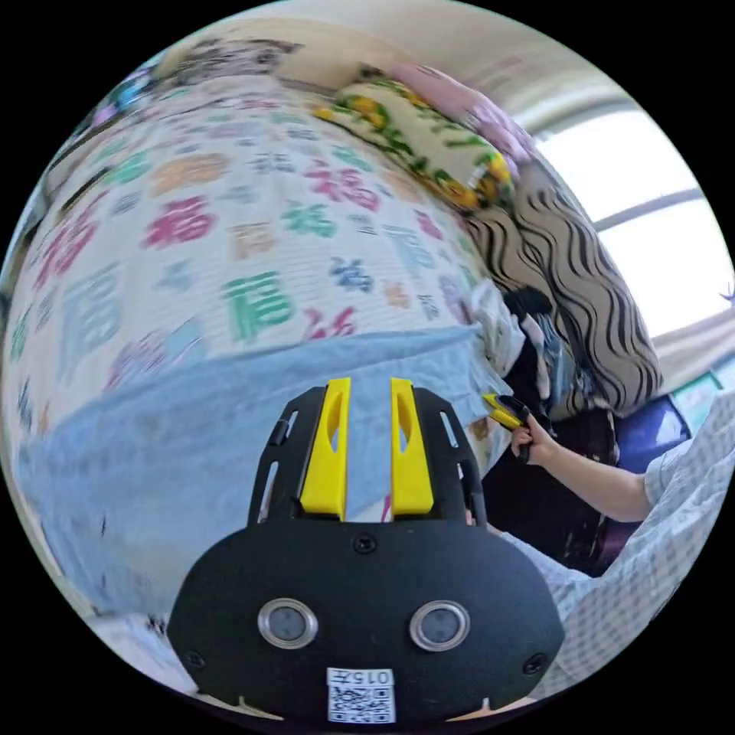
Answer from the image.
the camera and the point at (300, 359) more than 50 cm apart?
No.

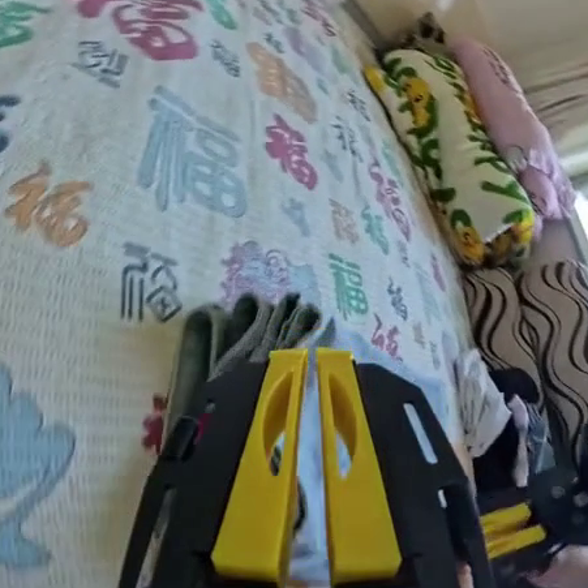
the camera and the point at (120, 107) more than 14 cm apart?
Yes.

